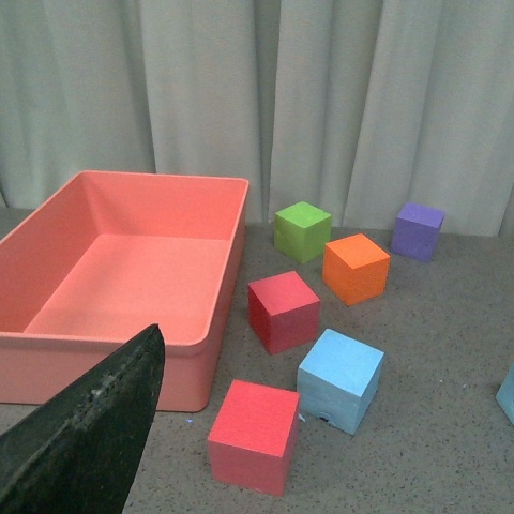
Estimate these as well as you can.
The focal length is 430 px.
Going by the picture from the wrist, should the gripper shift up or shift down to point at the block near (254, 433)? Down.
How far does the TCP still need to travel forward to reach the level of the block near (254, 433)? Roughly 138 millimetres.
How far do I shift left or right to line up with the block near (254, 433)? Left by 45 millimetres.
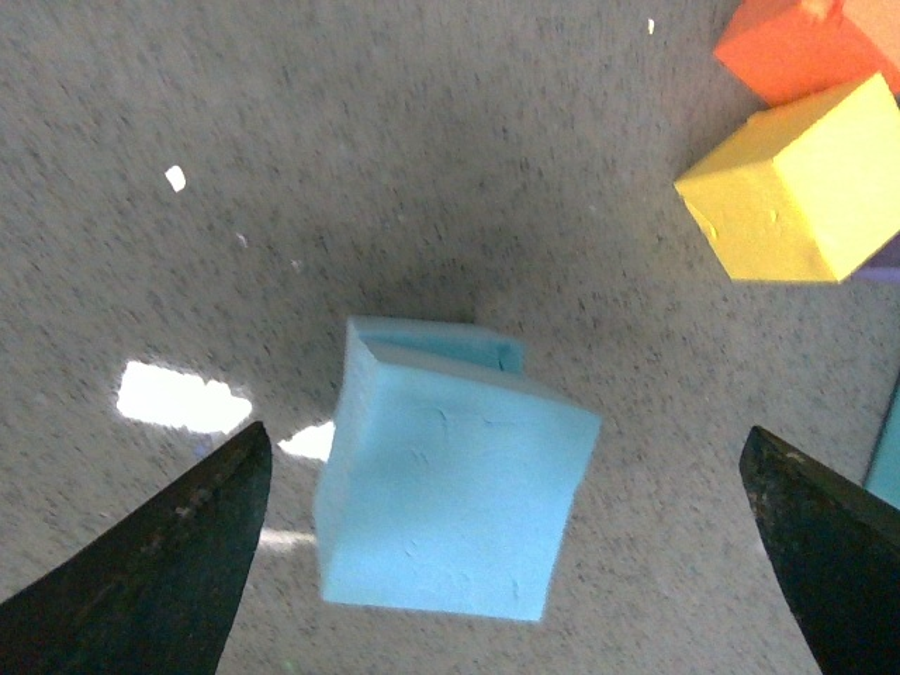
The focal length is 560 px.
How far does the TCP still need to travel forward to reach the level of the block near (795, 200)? Roughly 135 millimetres.
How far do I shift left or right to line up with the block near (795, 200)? Right by 123 millimetres.
